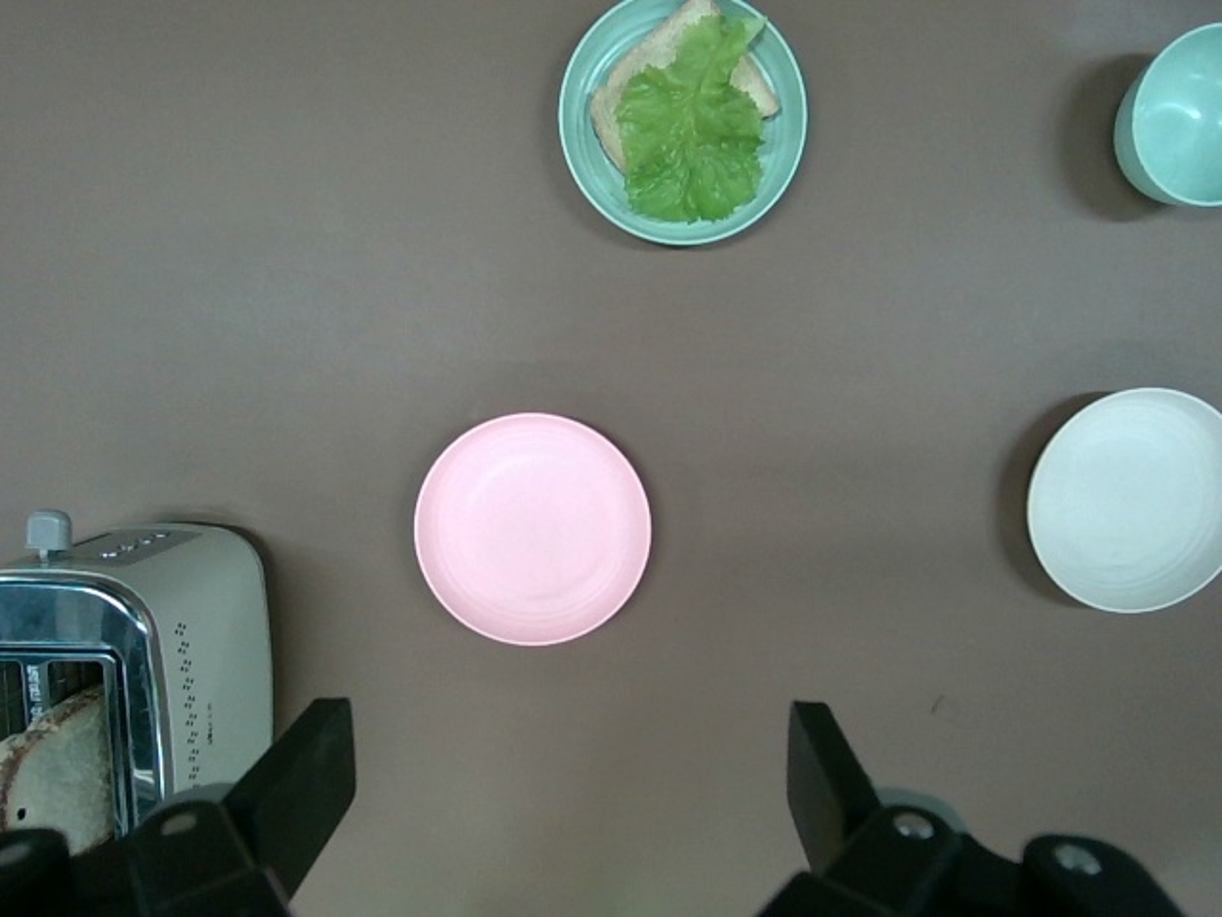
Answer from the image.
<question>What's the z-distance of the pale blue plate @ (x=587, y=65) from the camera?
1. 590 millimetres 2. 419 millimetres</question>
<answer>1</answer>
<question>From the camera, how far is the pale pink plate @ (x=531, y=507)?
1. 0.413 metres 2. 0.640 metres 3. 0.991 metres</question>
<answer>2</answer>
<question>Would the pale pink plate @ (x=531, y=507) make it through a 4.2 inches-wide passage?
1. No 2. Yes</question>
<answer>1</answer>
